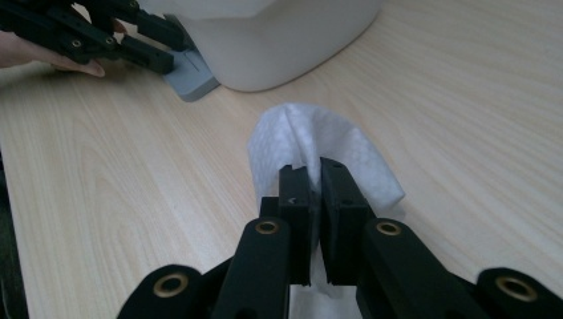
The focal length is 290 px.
Q1. How far does pixel (76, 231) lie from the point of view of this shot?
a. 38.0 cm
b. 20.4 cm
A1. b

Q2. I'd like the distance from the camera to the pedal located at (194, 79).
a. 24.6 cm
b. 118.3 cm
c. 53.9 cm
A2. a

Q3. As seen in the photo, which lies farther from the camera: pixel (51, 201) or the tissue located at (312, 138)?
a. the tissue located at (312, 138)
b. pixel (51, 201)
A3. b

Q4. Tell me the distance from the camera to pixel (254, 283).
a. 2.6 cm
b. 5.4 cm
c. 1.3 cm
A4. b

Q5. Work out how far pixel (481, 194) is from the camera's viewpoint.
a. 23.9 cm
b. 11.6 cm
c. 16.7 cm
A5. c

Q6. Determine the distance from the pedal located at (194, 79) to pixel (514, 156).
a. 167.7 cm
b. 87.4 cm
c. 45.5 cm
d. 23.7 cm
A6. d

Q7. Estimate, in the real 3D scene, the distance from the tissue located at (312, 138) to pixel (481, 194).
a. 12.2 cm
b. 18.0 cm
A7. a

